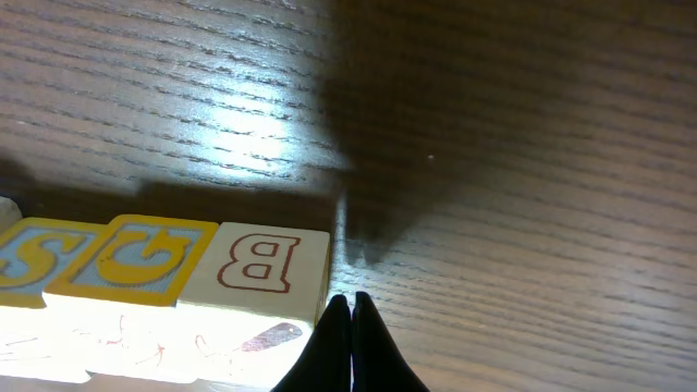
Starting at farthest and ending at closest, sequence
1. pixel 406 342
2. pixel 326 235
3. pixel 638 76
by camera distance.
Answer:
pixel 406 342 > pixel 326 235 > pixel 638 76

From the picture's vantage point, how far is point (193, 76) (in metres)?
0.08

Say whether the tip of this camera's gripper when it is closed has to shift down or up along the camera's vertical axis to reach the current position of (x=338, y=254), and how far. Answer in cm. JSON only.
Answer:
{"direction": "up", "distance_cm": 1.8}

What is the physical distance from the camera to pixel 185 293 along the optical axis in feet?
0.25

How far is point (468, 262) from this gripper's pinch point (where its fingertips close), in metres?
0.04

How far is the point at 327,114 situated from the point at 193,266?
4.7 centimetres

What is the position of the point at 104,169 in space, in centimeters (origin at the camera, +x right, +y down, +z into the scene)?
(-6.4, -0.7, 9.2)

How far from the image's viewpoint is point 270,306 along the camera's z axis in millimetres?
75

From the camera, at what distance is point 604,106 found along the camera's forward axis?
74mm

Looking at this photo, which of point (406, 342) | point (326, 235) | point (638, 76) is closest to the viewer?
point (638, 76)

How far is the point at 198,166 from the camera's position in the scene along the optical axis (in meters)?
0.09

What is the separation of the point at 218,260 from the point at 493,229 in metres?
0.07

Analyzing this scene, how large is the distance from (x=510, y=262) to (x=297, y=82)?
0.07 m

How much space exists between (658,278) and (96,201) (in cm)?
15.9

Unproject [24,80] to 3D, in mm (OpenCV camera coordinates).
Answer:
(-74, -26, 81)

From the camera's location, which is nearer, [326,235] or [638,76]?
[638,76]

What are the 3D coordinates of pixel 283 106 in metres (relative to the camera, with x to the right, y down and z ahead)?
(-0.014, -0.020, 0.080)

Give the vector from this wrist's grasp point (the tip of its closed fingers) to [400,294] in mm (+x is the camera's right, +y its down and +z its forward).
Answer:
(17, -4, 15)

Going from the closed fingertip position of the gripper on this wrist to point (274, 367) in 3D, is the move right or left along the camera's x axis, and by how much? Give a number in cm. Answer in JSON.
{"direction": "left", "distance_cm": 1.7}

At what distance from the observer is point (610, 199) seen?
86mm

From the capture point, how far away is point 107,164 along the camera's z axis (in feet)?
0.30

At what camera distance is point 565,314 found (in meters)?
0.11

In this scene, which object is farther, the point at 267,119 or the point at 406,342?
the point at 406,342

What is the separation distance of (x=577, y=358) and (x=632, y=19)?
108mm

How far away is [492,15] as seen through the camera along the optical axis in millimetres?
67
